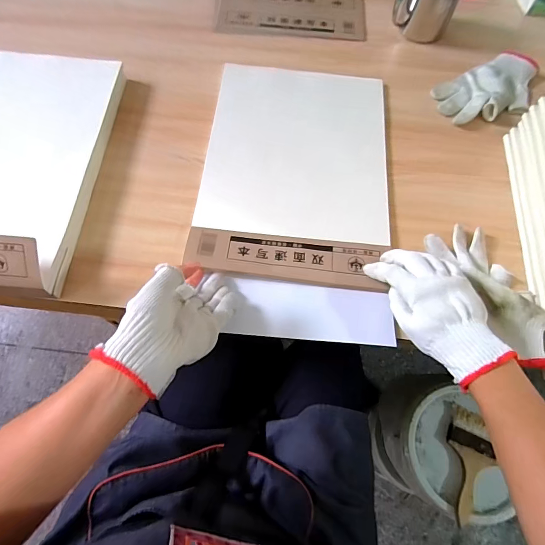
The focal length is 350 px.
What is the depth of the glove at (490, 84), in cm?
58.1
